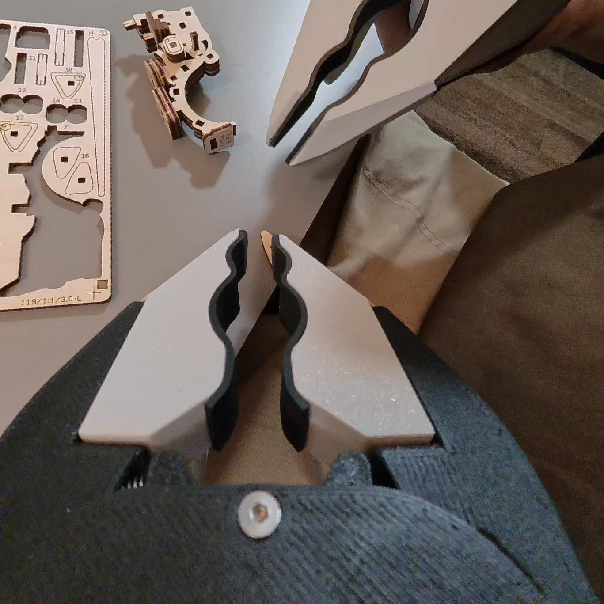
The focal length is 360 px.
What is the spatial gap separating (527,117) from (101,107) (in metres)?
1.735

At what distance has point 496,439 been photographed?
0.071 meters

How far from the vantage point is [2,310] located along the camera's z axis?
0.442ft

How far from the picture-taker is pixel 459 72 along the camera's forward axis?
13.7 centimetres

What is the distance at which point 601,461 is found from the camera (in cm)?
17.2

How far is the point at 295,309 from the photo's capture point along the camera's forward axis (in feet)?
0.341

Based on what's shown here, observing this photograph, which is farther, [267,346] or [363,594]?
[267,346]

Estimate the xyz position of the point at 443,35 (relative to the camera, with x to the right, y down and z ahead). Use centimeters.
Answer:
(5.3, -10.3, 13.4)

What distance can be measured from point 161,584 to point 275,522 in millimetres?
16

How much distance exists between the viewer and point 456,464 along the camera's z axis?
0.066 metres

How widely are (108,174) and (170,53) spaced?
72 mm

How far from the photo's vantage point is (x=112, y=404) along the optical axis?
6.8 centimetres

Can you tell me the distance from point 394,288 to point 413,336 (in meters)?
0.189

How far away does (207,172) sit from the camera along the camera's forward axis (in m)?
0.181

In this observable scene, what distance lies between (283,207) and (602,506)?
188mm

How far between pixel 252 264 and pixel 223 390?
11.0 cm

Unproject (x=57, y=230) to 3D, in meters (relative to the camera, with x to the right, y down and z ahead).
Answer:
(-0.114, -0.033, 0.151)

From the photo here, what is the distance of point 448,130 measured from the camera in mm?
1310

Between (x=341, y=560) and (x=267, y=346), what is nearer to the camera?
(x=341, y=560)

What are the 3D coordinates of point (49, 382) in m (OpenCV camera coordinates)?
(-0.053, 0.016, 0.070)
